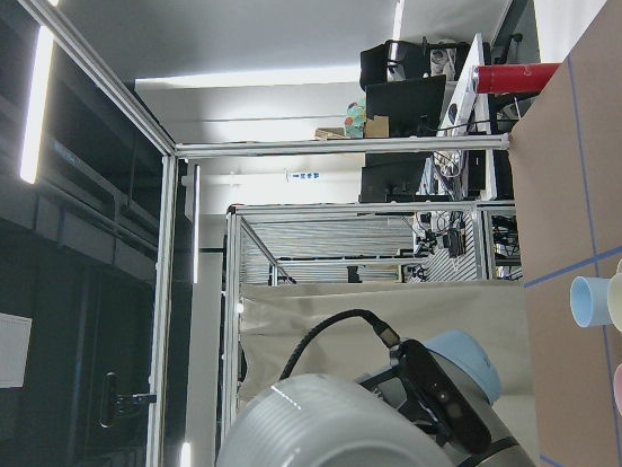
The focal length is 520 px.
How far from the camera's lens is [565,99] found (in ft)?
3.328

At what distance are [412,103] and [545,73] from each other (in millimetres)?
997

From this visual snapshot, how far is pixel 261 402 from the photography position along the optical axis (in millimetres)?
293

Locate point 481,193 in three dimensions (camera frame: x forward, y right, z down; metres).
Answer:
(2.080, 0.685, -0.161)

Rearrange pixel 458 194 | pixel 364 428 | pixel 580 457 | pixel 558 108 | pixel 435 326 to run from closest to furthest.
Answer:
pixel 364 428 → pixel 580 457 → pixel 558 108 → pixel 435 326 → pixel 458 194

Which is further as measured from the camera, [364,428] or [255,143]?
[255,143]

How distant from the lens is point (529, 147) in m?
1.225

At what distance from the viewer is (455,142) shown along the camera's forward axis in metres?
1.366

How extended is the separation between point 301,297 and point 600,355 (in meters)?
1.145

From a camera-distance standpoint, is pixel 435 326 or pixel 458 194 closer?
pixel 435 326

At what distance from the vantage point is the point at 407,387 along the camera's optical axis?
381 millimetres

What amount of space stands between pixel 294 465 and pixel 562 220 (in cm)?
96.9

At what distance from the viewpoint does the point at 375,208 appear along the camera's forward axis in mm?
2047

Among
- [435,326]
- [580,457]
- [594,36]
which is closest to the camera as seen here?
[594,36]

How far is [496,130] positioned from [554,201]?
3.317 ft

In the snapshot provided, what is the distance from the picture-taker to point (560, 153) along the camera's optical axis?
1046mm

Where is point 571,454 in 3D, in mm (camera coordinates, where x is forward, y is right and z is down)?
(1021, 518, 438)

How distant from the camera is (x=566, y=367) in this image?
3.402ft

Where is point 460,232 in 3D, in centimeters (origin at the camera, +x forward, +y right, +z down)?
(211.7, 61.0, -0.2)

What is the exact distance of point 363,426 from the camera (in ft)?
0.811

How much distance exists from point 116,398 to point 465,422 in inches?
42.16

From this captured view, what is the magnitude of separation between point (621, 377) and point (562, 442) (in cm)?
48.1
